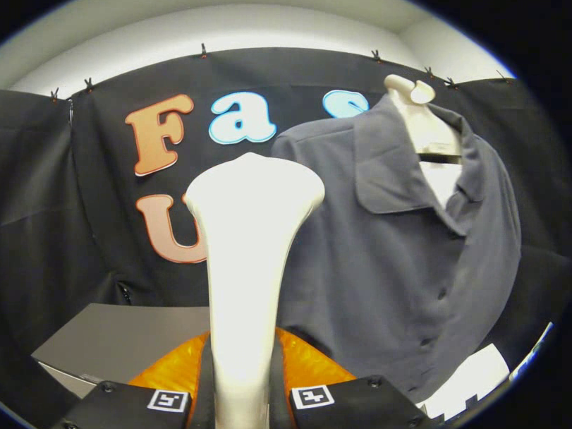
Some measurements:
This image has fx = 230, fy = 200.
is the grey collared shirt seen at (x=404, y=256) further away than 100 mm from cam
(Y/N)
Y
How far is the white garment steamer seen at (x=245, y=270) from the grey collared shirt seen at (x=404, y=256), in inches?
It's about 8.3 in.
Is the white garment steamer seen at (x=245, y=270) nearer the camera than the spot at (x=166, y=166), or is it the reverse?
The nearer one is the white garment steamer seen at (x=245, y=270).
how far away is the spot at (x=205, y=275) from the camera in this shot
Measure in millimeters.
Looks like 882 mm.
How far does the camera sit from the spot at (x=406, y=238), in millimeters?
Its depth is about 237 mm.
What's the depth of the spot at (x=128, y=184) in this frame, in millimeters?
It's 737 mm away.
